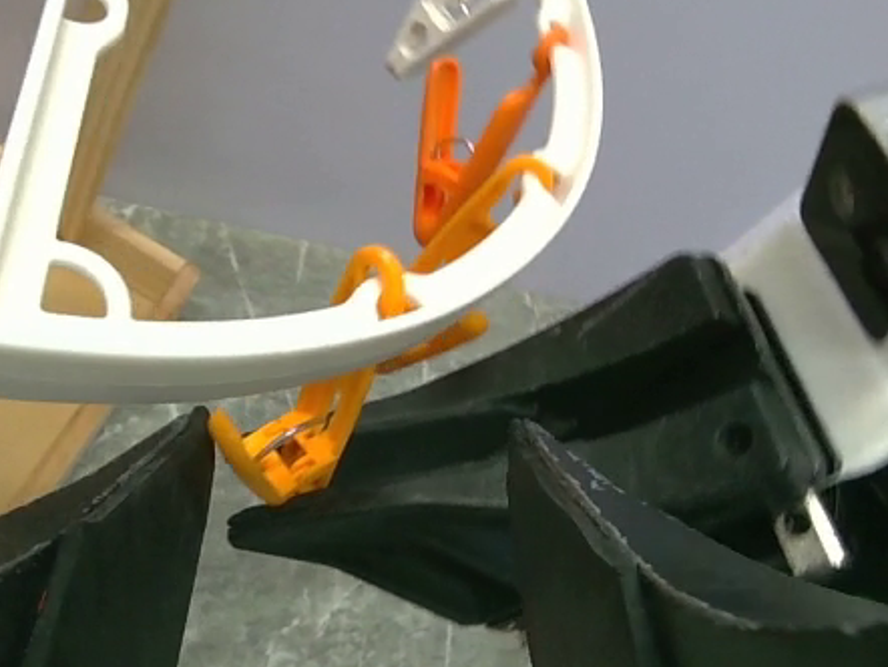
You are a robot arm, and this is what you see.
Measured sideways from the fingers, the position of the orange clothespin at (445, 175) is 1.9 centimetres to the right.
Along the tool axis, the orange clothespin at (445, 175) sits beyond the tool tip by 8.7 centimetres.
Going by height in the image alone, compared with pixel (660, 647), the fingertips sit higher.
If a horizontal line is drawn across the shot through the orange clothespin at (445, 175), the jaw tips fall below it.
